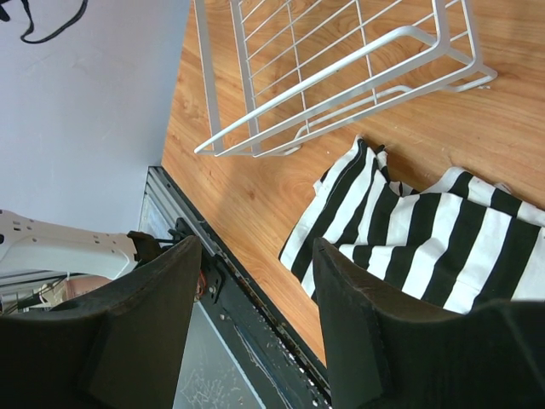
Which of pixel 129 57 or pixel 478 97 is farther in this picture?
pixel 129 57

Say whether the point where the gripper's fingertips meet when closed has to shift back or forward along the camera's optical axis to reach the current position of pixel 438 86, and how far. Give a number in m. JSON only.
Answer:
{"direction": "forward", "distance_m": 0.102}

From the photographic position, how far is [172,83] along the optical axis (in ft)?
2.480

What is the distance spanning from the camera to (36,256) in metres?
0.429

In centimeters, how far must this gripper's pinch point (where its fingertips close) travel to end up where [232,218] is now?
41.8

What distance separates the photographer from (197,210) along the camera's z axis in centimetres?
66.5

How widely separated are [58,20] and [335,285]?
719 millimetres

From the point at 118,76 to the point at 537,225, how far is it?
73.5 cm

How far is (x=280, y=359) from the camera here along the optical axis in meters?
0.483

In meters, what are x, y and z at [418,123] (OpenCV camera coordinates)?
(0.141, -0.074, 0.312)

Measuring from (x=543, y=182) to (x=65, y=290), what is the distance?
84.8 centimetres

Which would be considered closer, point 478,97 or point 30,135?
point 478,97

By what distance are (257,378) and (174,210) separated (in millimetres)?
389

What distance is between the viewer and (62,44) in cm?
60.6

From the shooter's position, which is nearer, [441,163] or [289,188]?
[441,163]

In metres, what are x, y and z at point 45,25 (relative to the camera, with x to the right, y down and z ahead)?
(-0.397, -0.313, 0.579)

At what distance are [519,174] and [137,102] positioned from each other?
717 millimetres

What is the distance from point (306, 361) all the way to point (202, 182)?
36.5 cm

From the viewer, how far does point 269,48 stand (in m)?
0.470

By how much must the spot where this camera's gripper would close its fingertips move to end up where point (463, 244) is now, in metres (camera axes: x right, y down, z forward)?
(0.168, 0.016, 0.125)

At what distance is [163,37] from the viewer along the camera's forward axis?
2.268 feet

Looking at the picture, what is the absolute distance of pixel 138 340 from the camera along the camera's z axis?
0.262ft

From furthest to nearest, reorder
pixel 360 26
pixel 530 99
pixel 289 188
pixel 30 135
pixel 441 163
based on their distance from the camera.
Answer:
pixel 30 135
pixel 289 188
pixel 360 26
pixel 441 163
pixel 530 99

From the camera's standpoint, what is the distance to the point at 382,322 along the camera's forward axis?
60 millimetres

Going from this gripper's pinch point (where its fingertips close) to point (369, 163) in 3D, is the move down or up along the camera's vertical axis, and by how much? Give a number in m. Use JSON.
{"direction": "up", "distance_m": 0.059}

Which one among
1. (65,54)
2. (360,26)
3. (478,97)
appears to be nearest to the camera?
(478,97)

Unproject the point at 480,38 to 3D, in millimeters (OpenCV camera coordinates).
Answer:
(173, -134, 269)
